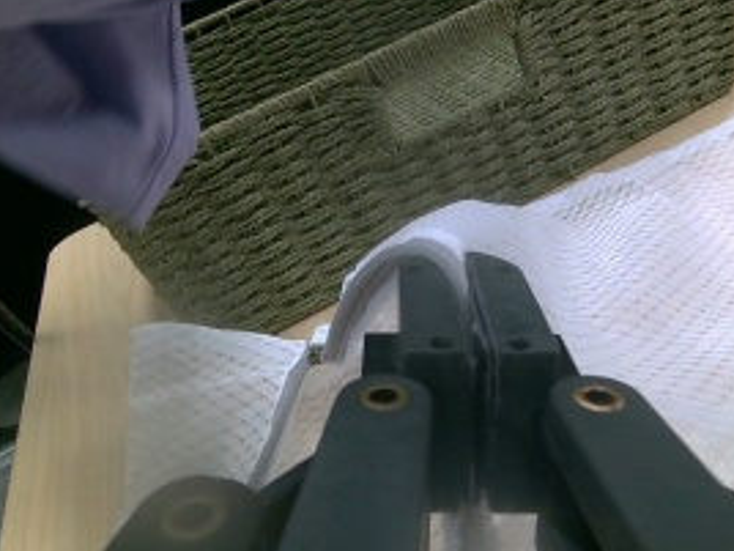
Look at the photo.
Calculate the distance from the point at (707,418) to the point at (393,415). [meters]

0.202

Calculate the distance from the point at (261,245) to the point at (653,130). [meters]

0.252

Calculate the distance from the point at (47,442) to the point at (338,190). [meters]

0.217

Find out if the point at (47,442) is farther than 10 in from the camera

Yes.

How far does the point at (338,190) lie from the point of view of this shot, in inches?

12.6

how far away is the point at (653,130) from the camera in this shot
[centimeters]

36.3

